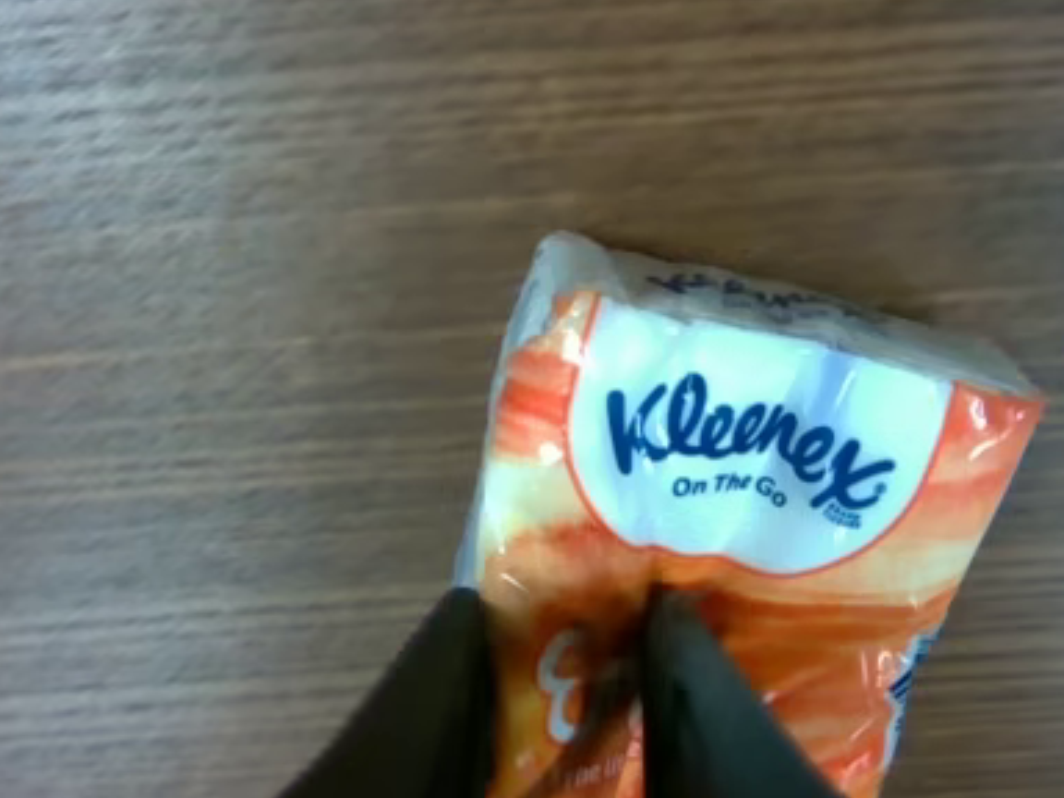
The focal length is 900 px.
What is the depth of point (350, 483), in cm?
11.3
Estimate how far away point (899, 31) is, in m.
0.102
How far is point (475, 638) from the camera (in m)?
0.084
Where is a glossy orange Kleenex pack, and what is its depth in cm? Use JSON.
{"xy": [755, 439], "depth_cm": 8.4}
